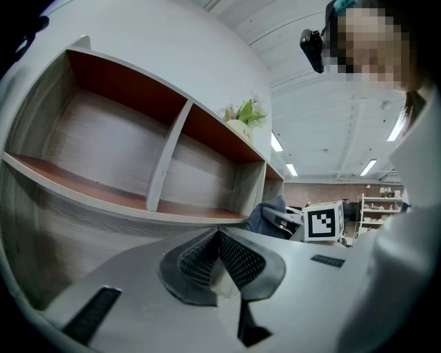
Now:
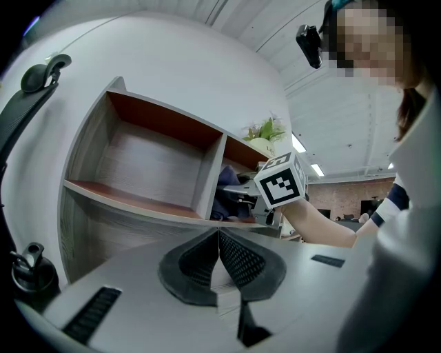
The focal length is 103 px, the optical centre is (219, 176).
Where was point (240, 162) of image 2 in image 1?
[211, 146]
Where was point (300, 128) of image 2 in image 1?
[280, 128]
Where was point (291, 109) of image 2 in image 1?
[274, 108]
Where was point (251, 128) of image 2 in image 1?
[228, 110]
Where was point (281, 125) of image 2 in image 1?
[262, 108]
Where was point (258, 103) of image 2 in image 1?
[240, 91]
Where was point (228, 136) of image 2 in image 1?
[194, 105]
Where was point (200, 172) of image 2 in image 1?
[161, 152]
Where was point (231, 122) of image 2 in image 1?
[208, 103]
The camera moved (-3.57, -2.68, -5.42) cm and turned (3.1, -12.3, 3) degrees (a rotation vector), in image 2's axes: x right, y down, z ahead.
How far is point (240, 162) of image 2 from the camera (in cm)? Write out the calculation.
Same point in image 1: (211, 146)
Lens distortion: small
Corrected for the turn = (211, 146) rotated by (-3.1, 12.3, -3) degrees = (232, 152)
Shift in y = 152 - 162 = -10 px
Pixels from centre = 152 - 176 = -24 px
Depth = (focal length · move down - pixels from centre · move ahead) / shift = (103 · (-2.68) - (-24) · (-5.42)) / (-10) = (-276.04 - 130.08) / (-10) = -406.12 / (-10) = 40.6 cm
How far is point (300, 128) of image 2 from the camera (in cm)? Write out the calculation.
Same point in image 1: (280, 128)
Lens distortion: too large to triangulate
Estimated depth ≈ 179.9 cm
